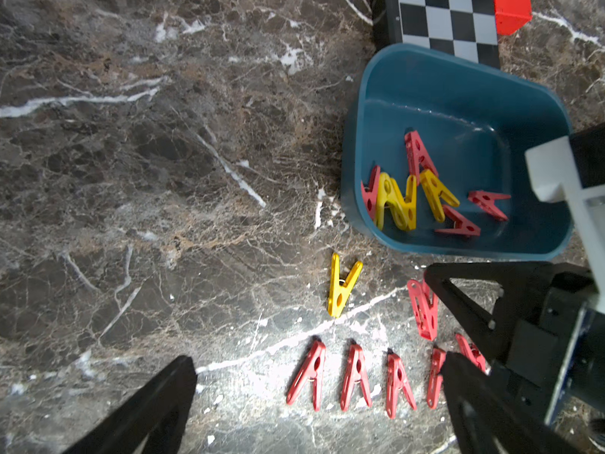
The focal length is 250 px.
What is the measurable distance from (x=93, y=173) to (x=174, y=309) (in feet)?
0.404

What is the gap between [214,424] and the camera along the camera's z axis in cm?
22.9

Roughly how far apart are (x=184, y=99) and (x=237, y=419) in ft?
0.890

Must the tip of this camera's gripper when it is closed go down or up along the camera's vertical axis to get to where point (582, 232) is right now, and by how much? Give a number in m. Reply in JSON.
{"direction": "up", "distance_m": 0.045}

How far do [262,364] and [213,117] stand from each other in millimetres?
218

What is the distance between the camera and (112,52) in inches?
8.68

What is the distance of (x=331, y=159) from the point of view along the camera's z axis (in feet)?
0.853

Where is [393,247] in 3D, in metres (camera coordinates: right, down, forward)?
(0.072, 0.015, 0.197)

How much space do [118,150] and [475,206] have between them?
0.370 metres

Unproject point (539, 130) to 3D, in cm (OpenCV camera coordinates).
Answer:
(26.8, -10.3, 27.2)

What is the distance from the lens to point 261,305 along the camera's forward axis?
24.1cm

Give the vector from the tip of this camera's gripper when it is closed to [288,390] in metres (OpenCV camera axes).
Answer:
(-0.017, 0.095, 0.147)

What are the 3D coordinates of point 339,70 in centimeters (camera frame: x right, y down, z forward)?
(4.0, -15.6, 26.5)

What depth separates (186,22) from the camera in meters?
0.234

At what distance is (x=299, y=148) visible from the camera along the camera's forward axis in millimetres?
253

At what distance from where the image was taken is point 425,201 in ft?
0.914

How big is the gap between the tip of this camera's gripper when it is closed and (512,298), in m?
0.134

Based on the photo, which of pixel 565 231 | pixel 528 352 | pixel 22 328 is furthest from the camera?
pixel 565 231

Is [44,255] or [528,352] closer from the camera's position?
[528,352]

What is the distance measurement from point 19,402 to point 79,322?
0.062 meters

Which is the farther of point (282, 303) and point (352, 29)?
point (352, 29)

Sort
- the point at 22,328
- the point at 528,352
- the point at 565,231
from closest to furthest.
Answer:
the point at 528,352
the point at 22,328
the point at 565,231

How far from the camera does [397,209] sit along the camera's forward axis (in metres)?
0.256

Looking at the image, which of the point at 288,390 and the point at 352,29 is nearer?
the point at 288,390

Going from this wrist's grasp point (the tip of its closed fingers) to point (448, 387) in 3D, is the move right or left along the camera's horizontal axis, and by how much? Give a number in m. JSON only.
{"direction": "right", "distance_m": 0.048}

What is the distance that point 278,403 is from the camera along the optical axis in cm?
24.1

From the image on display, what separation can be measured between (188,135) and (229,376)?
0.669 feet
